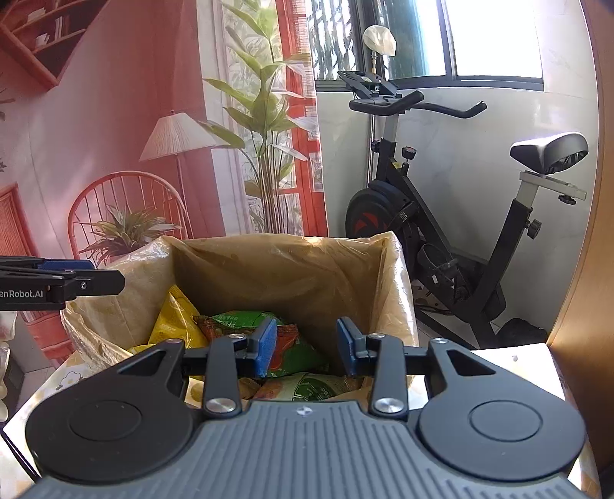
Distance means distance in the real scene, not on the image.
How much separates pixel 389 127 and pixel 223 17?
2.331 feet

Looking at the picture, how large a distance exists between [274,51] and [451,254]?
0.88m

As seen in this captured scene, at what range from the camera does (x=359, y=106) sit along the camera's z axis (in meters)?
0.79

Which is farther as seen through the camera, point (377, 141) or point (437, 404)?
point (377, 141)

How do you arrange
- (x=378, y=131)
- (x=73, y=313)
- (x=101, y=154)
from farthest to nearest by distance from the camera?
(x=378, y=131) → (x=101, y=154) → (x=73, y=313)

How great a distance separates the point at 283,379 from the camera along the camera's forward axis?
28.8 cm

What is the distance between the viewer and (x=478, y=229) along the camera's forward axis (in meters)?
1.00

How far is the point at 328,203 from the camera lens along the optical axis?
1409mm

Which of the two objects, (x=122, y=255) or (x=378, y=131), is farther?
(x=378, y=131)

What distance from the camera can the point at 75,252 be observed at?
680 millimetres

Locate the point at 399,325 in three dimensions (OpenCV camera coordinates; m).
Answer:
(0.054, 0.041, 0.151)

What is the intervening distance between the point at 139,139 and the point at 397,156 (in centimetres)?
109.1

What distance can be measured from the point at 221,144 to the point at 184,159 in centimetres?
12.5

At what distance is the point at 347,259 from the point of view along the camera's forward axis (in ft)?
0.94

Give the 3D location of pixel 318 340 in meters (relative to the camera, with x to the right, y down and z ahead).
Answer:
(0.018, 0.101, 0.322)

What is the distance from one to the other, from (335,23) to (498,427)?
5.816ft

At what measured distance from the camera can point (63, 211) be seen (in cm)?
62.2

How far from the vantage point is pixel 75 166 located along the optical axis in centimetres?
60.2

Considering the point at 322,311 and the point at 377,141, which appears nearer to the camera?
the point at 322,311

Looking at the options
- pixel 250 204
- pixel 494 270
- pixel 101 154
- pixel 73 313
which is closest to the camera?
pixel 73 313

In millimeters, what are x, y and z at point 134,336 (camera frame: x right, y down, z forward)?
(-198, 97, 284)

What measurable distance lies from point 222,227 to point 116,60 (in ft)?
2.12

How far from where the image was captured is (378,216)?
1.15 m
